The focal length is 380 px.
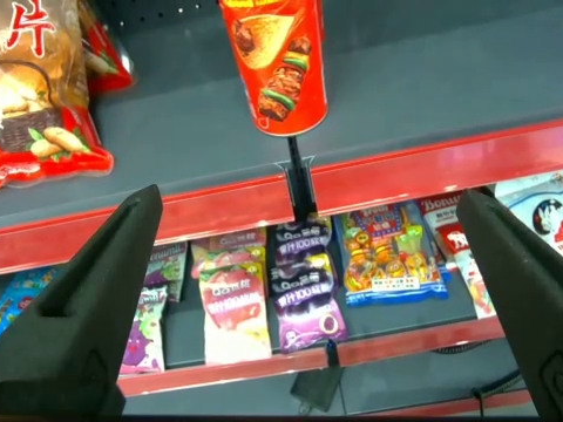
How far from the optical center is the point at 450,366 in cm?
92.5

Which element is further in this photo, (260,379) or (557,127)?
(260,379)

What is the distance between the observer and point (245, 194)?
30.5 cm

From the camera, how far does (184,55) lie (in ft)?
1.424

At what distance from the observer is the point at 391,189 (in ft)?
0.982

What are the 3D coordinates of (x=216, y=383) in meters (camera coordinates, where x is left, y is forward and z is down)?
(0.110, 0.646, 0.294)

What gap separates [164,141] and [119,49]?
14.3cm

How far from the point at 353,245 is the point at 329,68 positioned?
38.0 cm

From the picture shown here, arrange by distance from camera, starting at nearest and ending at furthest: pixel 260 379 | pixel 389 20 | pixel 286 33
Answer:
pixel 286 33
pixel 389 20
pixel 260 379

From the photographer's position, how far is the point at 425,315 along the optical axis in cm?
61.7

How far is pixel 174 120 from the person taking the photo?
14.52 inches

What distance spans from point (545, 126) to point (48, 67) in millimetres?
414

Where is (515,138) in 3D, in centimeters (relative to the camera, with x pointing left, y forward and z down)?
(-17.5, 28.5, -5.4)

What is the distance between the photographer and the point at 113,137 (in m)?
0.373

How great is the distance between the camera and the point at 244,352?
63.6cm

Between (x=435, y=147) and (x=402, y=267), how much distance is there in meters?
0.396

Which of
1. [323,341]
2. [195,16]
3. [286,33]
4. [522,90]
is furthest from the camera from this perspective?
[323,341]

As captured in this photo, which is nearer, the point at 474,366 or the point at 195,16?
the point at 195,16

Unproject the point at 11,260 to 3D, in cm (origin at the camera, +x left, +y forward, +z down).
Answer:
(23.6, 33.2, 4.4)

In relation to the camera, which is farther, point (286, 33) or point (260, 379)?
point (260, 379)

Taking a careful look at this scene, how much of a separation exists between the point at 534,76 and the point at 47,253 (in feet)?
1.439

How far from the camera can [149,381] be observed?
2.186ft
